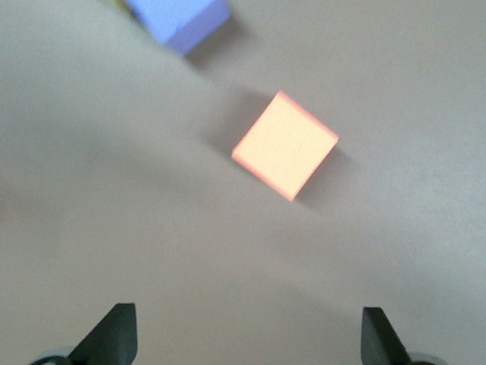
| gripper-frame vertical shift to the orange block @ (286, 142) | up 0.080 meters |
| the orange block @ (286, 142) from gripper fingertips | 0.161 meters |
